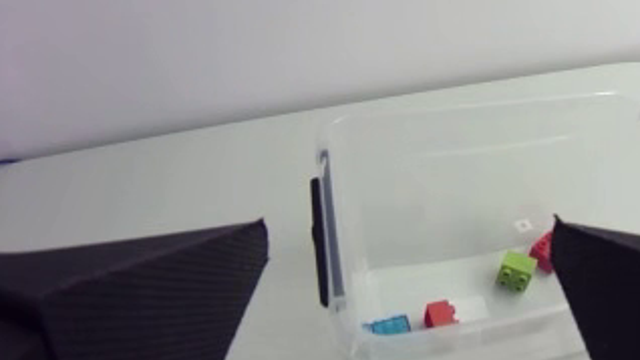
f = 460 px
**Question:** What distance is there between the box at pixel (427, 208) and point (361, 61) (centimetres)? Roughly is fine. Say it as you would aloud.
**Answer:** twenty-eight centimetres

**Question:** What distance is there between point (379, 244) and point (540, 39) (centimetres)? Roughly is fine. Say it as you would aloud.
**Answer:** forty-five centimetres

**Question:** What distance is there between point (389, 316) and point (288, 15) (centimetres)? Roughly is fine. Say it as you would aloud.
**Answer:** thirty-seven centimetres

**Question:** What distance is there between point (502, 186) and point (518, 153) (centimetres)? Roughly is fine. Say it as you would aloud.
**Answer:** four centimetres

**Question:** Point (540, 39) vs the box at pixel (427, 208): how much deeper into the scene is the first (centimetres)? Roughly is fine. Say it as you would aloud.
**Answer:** twenty-three centimetres

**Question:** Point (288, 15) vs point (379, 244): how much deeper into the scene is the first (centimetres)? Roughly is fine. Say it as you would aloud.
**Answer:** twelve centimetres

